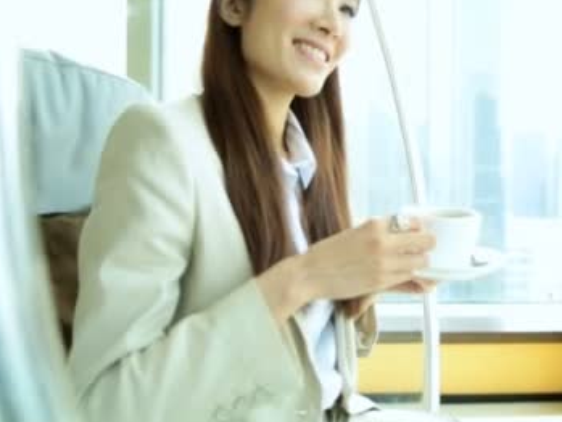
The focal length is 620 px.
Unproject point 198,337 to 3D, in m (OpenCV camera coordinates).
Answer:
(-0.08, 0.12, 0.60)

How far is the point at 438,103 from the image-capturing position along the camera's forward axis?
1800 mm

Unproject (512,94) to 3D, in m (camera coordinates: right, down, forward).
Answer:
(0.70, -0.36, 1.80)

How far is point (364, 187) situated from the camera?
1498 mm

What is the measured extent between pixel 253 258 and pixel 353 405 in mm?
273

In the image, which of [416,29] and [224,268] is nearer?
[224,268]

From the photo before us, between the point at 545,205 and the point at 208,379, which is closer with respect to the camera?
the point at 208,379

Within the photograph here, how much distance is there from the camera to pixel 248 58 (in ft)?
2.67

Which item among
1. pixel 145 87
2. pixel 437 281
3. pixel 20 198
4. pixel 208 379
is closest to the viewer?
pixel 20 198

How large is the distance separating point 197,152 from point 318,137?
29 cm

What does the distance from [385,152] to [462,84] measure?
0.48m

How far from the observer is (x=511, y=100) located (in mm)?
1804

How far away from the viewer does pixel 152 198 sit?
2.03 ft

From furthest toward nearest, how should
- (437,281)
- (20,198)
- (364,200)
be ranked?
(364,200)
(437,281)
(20,198)

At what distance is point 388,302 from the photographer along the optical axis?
1.20 m

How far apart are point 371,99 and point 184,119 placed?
31.3 inches

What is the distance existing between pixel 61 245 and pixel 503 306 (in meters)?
1.55

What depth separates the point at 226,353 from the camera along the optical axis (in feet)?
1.96

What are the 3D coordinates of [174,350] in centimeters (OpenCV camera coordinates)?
(-10, 13, 60)

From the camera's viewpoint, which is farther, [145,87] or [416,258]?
[145,87]

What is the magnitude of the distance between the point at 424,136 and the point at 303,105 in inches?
37.1

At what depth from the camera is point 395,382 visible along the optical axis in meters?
1.05

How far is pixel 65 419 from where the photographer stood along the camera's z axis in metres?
0.24
